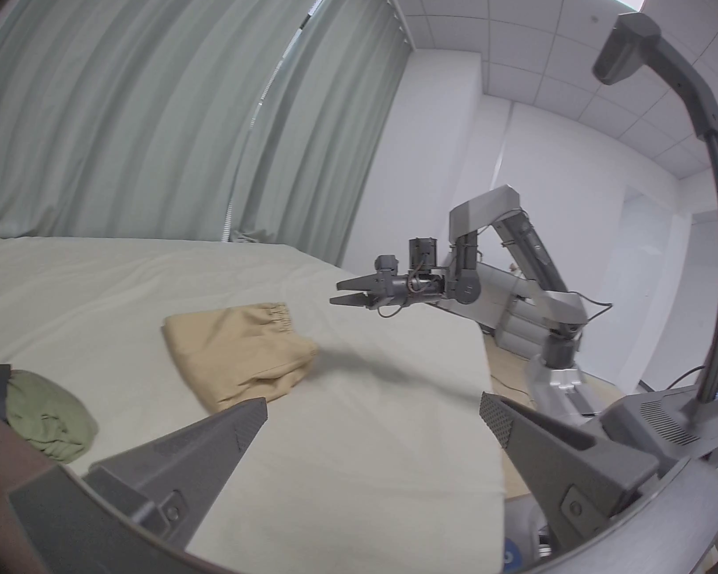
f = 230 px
Depth ordering question: the point at (x=502, y=343) in front of the point at (x=345, y=90) relative to the camera? Answer yes or no. no
Find the depth of the point at (x=498, y=180). (Unit: centimetres) 229cm
Let me know the depth of the point at (x=457, y=234). (Unit: centimetres) 40cm
If I'm looking through this camera, how far away is the point at (x=499, y=299)? (Unit: centimetres) 247cm
Looking at this photo, what's the depth of the point at (x=535, y=104)? (Unit: centimetres) 192cm
